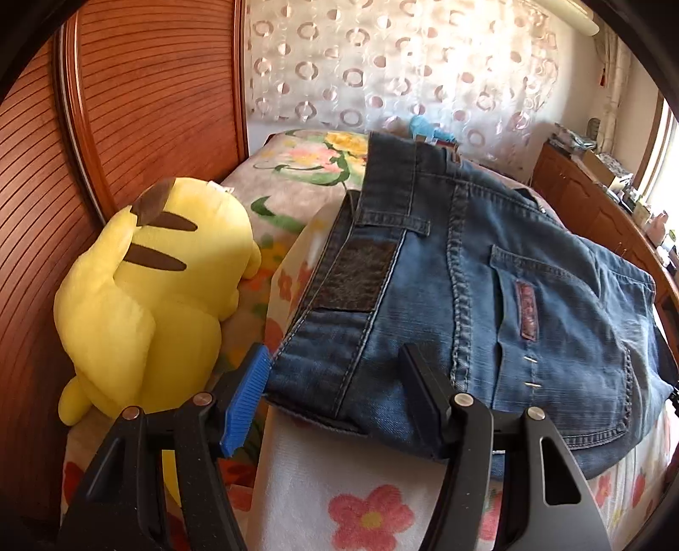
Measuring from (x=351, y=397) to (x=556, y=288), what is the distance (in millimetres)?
182

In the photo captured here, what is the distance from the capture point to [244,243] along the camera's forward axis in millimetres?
395

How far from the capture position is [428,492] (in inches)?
3.76

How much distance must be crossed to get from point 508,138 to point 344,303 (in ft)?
6.932

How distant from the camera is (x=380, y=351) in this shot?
0.414ft

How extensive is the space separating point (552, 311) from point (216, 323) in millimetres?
391

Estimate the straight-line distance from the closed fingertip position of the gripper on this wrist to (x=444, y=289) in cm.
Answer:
7.8

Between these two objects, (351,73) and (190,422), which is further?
(351,73)

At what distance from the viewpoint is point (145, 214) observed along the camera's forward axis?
26.8 centimetres

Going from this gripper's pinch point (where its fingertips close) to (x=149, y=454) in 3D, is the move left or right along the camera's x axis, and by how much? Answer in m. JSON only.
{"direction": "left", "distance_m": 0.053}

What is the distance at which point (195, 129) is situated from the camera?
59.1 cm

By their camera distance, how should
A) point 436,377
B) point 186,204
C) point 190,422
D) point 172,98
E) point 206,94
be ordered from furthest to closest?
point 206,94 > point 172,98 > point 186,204 > point 436,377 > point 190,422

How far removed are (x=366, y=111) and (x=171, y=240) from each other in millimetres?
1718

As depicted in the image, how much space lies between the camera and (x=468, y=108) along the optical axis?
134.6cm

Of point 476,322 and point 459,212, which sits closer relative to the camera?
point 476,322

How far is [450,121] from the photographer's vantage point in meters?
1.452

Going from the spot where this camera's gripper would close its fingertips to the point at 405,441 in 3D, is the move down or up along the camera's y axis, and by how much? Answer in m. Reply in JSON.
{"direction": "down", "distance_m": 0.035}

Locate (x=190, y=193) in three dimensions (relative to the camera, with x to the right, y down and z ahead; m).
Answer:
(-0.204, -0.132, 0.322)

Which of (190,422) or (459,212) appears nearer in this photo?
(190,422)

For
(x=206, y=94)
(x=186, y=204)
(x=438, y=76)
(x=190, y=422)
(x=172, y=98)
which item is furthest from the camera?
(x=438, y=76)

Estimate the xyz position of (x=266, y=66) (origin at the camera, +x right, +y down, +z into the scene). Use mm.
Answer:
(-452, -1486, 1278)

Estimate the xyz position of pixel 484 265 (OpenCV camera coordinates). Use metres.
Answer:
(0.109, -0.015, 0.167)

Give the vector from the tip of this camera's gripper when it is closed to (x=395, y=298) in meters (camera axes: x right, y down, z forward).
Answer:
(0.035, -0.028, 0.016)

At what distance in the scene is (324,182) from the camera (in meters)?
0.733

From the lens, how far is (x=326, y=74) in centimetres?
132.1

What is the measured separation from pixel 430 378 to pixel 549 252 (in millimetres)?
182

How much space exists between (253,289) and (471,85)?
1903 mm
